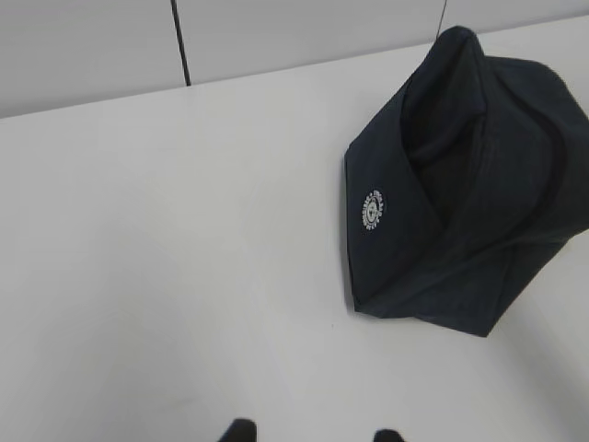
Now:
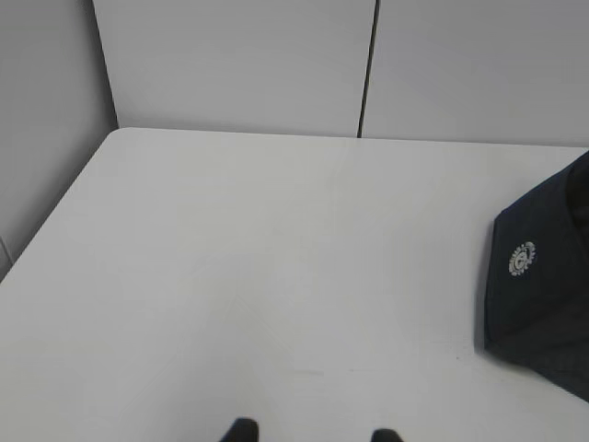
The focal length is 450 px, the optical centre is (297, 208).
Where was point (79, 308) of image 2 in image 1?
out of view
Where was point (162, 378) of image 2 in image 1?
out of view
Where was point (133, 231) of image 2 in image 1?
out of view
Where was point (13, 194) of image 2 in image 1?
out of view
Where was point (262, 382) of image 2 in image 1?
out of view
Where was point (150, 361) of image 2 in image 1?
out of view
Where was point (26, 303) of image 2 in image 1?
out of view
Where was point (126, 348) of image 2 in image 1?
out of view
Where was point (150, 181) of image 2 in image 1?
out of view
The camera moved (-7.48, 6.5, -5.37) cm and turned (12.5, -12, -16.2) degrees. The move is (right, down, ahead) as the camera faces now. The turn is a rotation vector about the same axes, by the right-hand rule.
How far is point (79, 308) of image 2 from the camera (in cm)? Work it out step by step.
Match in image 1: out of view, so can't triangulate
Estimated depth: about 42.7 cm
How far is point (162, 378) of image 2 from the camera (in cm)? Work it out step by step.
Match in image 1: out of view, so can't triangulate
Estimated depth: about 38.5 cm
